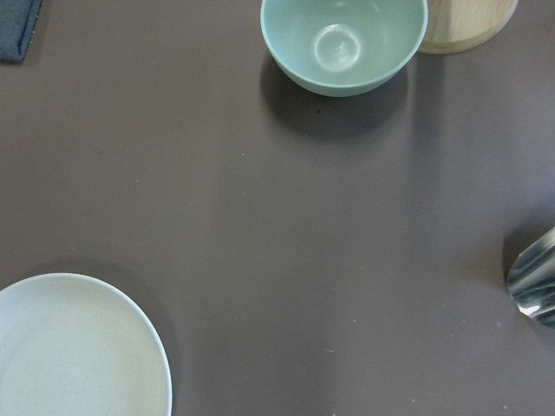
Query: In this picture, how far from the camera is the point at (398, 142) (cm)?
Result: 35.5 centimetres
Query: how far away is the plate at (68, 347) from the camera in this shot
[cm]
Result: 34.7 centimetres
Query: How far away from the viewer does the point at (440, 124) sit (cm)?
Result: 35.4 centimetres
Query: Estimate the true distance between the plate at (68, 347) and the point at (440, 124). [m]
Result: 0.378 metres
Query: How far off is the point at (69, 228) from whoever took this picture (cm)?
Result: 37.0 centimetres
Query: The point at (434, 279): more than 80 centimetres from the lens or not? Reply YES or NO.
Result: NO
